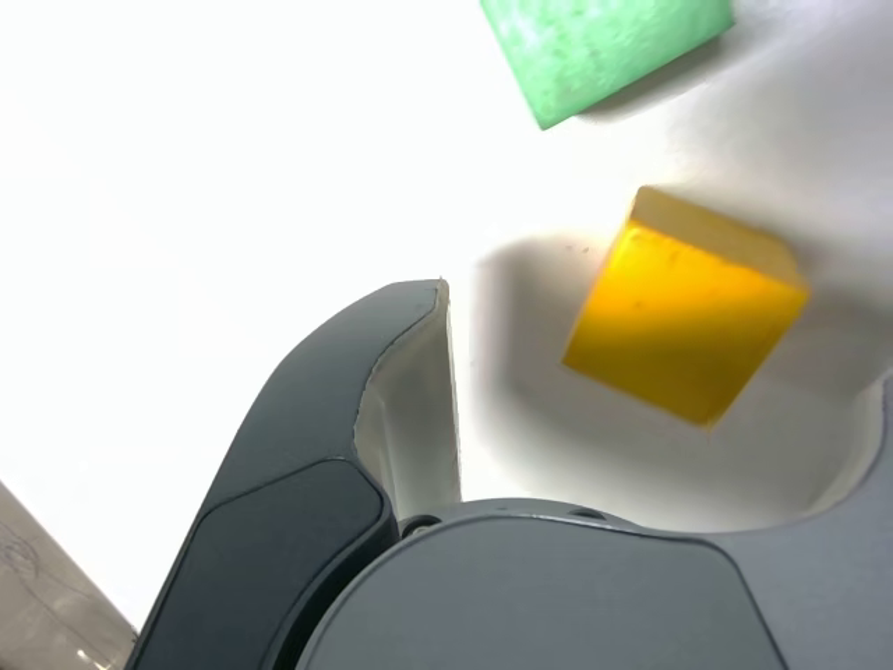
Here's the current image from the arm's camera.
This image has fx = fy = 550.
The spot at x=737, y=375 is 0.039 m above the table.
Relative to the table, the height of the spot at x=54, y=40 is 0.000 m.
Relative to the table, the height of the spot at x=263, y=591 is 0.131 m.
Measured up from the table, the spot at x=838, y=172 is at 0.000 m.
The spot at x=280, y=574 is 0.128 m above the table.
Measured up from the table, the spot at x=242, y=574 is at 0.130 m.
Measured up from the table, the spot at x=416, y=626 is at 0.131 m.
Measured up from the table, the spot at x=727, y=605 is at 0.121 m.
